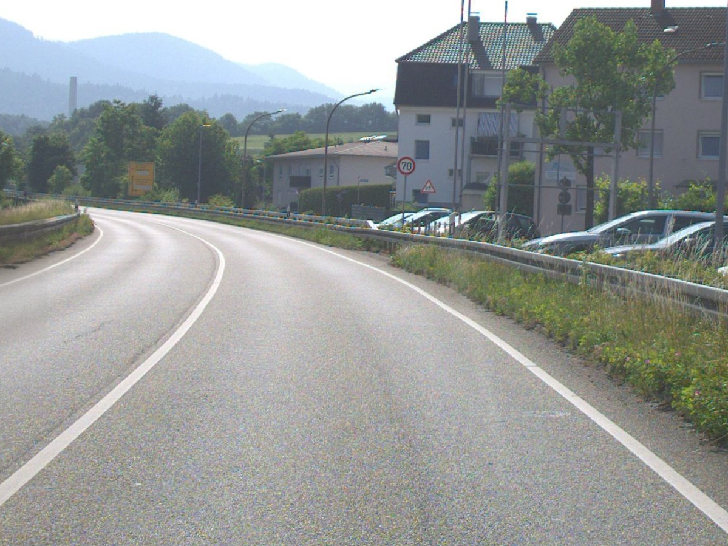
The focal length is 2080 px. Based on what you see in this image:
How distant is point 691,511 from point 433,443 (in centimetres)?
299

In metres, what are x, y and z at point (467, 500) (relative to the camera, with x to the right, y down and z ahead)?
(0.53, 1.16, 10.73)

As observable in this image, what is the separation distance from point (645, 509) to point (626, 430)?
3588 millimetres

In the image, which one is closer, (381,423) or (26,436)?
(26,436)

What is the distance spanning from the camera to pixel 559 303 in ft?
82.9

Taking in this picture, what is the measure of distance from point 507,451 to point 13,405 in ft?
14.1

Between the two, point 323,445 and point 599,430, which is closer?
point 323,445

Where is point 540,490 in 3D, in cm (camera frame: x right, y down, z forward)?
(94, 116, 1116)

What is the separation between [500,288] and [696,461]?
19.0m

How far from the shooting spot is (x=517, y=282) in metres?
31.8

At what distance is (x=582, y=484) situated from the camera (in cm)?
1147

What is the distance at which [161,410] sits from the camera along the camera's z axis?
591 inches

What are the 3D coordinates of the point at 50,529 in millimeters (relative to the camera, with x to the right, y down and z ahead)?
(-1445, 1171, 9616)

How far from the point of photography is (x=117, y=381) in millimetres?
17337

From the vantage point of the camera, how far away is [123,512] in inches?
404

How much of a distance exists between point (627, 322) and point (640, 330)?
4.56 feet

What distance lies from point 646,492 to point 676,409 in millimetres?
4495

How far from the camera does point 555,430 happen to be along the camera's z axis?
14.1 m

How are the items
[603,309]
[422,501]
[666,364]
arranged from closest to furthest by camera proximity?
[422,501], [666,364], [603,309]

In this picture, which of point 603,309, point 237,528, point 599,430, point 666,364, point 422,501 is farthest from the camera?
point 603,309

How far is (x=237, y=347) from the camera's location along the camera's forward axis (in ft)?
70.9

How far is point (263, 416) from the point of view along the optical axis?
1477 cm

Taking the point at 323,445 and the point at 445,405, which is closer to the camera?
the point at 323,445
